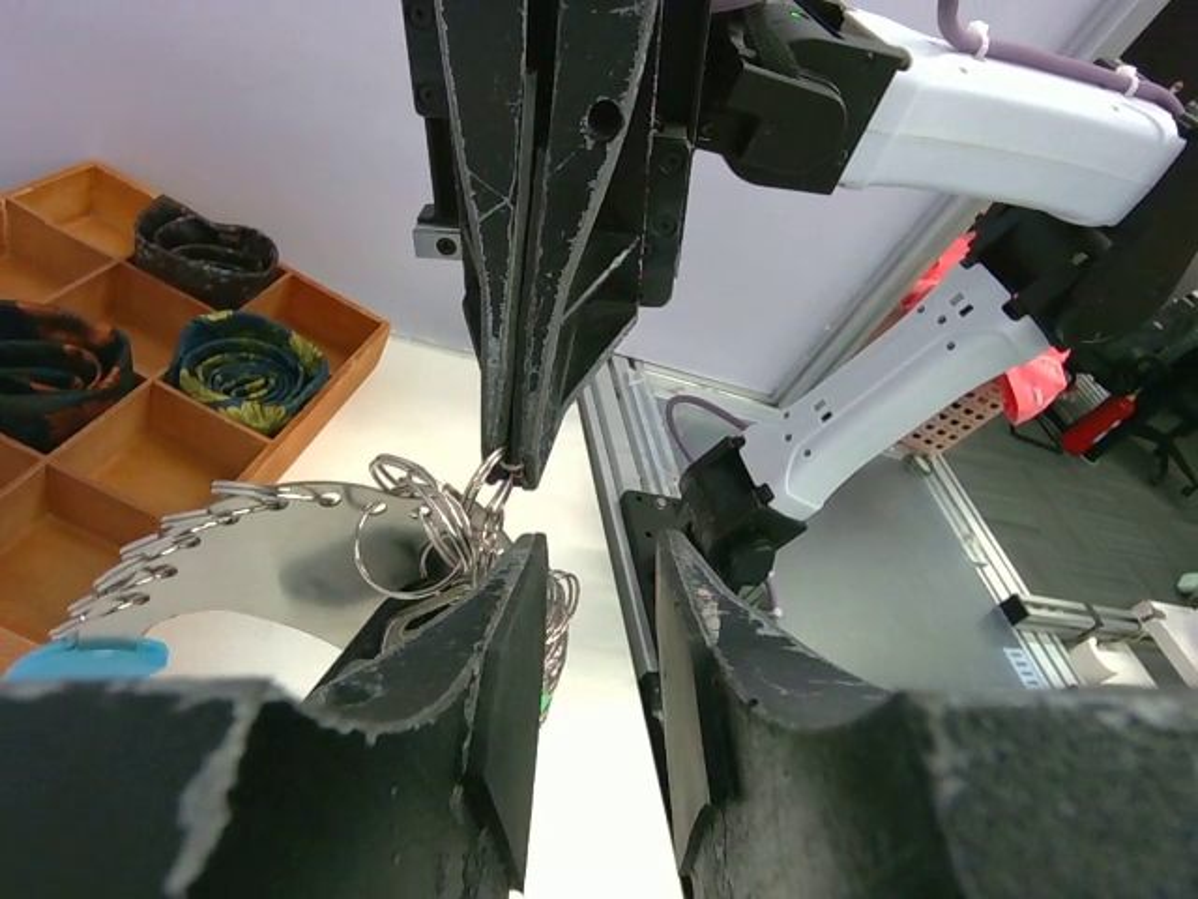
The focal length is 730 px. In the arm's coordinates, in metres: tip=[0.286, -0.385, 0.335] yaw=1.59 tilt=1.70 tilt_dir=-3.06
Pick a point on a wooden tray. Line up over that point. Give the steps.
Wooden tray: pixel (143, 463)
Where the gripper would land: below the picture
Offset right in the picture ≈ -0.182 m
Offset up in the picture ≈ 0.243 m
Picture right, in the arm's axes = (cos(yaw), sin(yaw)) = (cos(1.59), sin(1.59)) = (-0.019, 1.000)
Picture up, in the arm's axes = (-sin(yaw), cos(yaw)) = (-1.000, -0.019)
Move = offset right * picture right + offset up * picture up = -0.182 * (-0.019, 1.000) + 0.243 * (-1.000, -0.019) = (-0.240, -0.187) m
Target = tip + move = (0.286, -0.385) + (-0.240, -0.187) = (0.046, -0.572) m
Length of the move = sqrt((-0.240)^2 + (-0.187)^2) = 0.304 m
Lined up to begin with (within 0.02 m)? 0.304 >= 0.02, so no
